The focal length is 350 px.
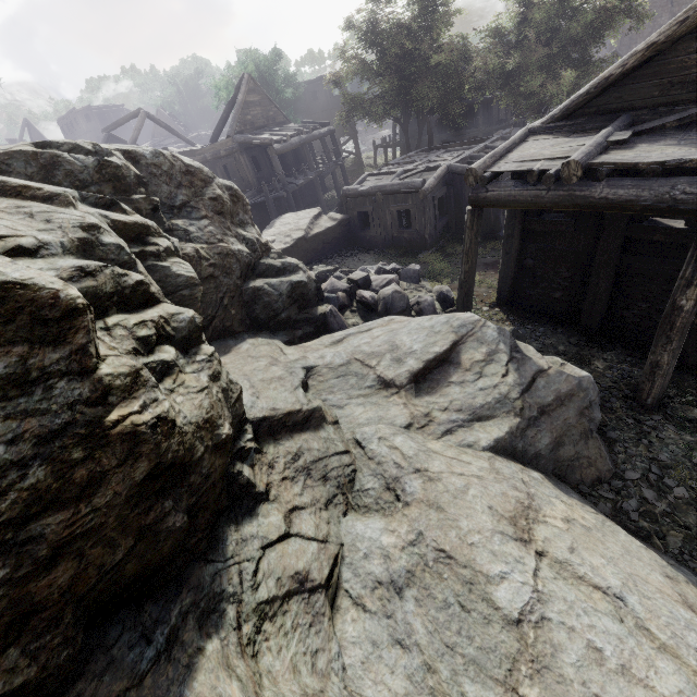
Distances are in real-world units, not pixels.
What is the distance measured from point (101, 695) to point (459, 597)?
10.7 ft

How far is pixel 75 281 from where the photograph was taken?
3111 mm

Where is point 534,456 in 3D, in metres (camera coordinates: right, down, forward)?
(3.37, 1.97, 6.33)

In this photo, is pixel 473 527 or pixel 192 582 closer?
pixel 192 582

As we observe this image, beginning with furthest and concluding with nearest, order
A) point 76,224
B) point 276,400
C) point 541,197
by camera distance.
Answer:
point 541,197, point 276,400, point 76,224

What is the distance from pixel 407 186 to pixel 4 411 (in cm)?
1582

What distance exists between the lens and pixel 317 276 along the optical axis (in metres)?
13.5

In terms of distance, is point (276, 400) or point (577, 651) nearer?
point (577, 651)

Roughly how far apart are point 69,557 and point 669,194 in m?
8.81

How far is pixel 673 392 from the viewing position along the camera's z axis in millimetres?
7551

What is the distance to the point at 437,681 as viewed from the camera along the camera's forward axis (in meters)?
3.31

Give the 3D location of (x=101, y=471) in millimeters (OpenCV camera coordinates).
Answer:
(-1717, 853, 2426)

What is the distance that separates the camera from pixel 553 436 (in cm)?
650

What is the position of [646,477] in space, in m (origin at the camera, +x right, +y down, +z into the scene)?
(5.23, 2.27, 6.12)

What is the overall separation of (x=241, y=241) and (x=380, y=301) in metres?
4.39

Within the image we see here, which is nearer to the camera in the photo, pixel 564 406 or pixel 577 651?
pixel 577 651

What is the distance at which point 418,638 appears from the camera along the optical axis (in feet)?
11.7

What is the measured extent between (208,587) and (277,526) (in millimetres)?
969

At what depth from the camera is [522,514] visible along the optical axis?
4.61 meters

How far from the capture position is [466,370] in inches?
279

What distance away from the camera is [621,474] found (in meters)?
6.27

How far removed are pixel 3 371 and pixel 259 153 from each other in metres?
24.8

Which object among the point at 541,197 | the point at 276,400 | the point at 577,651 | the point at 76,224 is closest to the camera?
the point at 577,651
